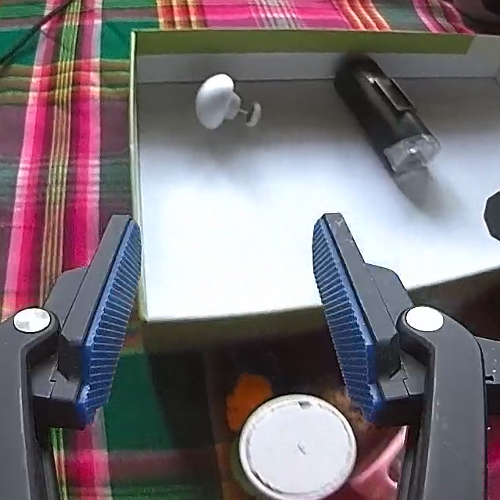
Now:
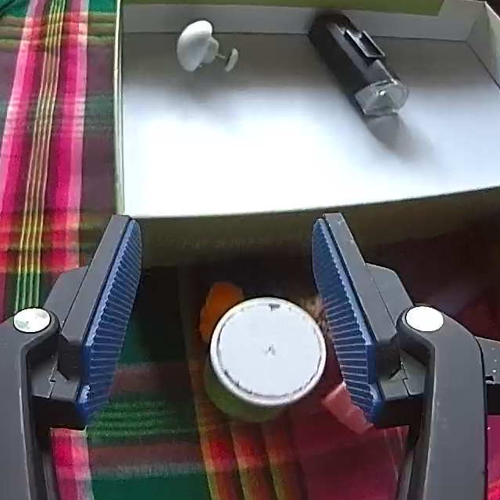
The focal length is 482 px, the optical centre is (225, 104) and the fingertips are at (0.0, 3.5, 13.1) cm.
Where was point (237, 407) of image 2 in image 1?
out of view
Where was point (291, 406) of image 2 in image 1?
out of view
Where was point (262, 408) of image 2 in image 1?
out of view
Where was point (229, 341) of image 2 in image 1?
[258, 442]
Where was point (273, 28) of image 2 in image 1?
[296, 74]
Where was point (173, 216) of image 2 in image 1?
[202, 316]
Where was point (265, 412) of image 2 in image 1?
out of view
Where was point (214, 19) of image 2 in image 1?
[235, 70]
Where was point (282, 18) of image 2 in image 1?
[306, 64]
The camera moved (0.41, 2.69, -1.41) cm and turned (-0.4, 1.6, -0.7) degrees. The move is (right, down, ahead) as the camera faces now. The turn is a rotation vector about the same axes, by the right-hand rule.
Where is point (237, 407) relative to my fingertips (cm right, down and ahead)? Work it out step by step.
Match in image 1: out of view, so can't triangulate
Estimated depth ≈ 13.2 cm
Right of the camera ≈ 0.4 cm
Down from the camera ≈ 9.7 cm
Offset = (right, down, depth) - fingertips = (0.4, 9.7, 13.2) - (0.0, 3.5, 13.1) = (0.4, 6.2, 0.1) cm
If I closed now, would that point be between the fingertips? no
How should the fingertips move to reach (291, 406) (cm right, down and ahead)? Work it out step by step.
Match in image 1: out of view, so can't triangulate
Estimated depth ≈ 14.1 cm
Right of the camera ≈ 2.3 cm
Down from the camera ≈ 10.4 cm
Offset = (right, down, depth) - fingertips = (2.3, 10.4, 14.1) - (0.0, 3.5, 13.1) = (2.3, 6.9, 1.0) cm
If I closed now, would that point be between the fingertips? no
